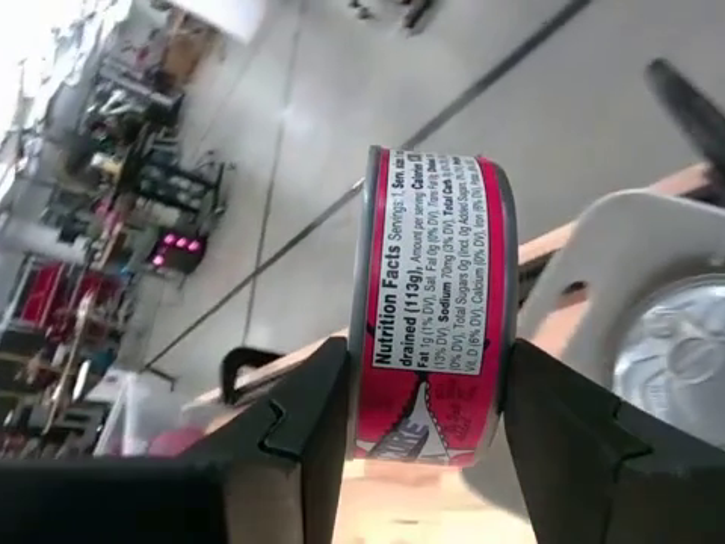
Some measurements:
[INFO] the red-labelled can @ 432,299 actual length (inches): 2.7
[INFO] the red-labelled can @ 432,299 width, estimated (inches): 1.3
[INFO] estimated depth of the red-labelled can @ 432,299 (inches): 3.9
